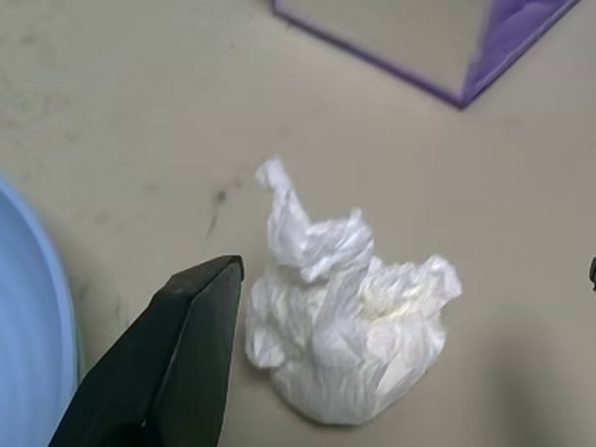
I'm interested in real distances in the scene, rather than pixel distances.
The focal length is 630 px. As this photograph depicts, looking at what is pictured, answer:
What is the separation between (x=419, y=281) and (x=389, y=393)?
0.028 metres

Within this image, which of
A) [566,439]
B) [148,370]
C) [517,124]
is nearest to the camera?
[148,370]

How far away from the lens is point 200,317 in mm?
101

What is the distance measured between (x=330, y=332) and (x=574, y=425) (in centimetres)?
6.7

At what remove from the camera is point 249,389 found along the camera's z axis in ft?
0.519

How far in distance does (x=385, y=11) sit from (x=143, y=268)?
119mm

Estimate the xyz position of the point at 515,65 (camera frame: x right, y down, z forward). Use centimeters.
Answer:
(8.4, -6.1, 23.4)

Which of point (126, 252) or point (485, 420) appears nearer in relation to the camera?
point (485, 420)

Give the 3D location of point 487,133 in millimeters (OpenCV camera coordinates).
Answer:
(66, -31, 211)

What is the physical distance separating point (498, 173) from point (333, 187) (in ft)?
0.178

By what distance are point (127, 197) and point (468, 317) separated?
11.1 cm

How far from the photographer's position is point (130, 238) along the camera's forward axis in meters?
0.192

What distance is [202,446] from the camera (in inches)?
3.78

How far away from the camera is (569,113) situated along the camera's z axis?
21.5 cm

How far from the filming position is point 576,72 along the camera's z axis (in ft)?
0.753

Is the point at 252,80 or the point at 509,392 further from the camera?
the point at 252,80

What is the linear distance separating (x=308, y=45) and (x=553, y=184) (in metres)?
0.111

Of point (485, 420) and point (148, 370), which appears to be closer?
point (148, 370)

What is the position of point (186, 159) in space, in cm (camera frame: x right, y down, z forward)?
(-3.6, -2.1, 21.2)

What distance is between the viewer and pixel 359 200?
0.641 ft

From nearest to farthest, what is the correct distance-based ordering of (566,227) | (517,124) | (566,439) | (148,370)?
(148,370), (566,439), (566,227), (517,124)

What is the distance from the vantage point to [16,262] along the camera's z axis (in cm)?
15.4

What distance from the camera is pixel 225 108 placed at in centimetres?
22.7
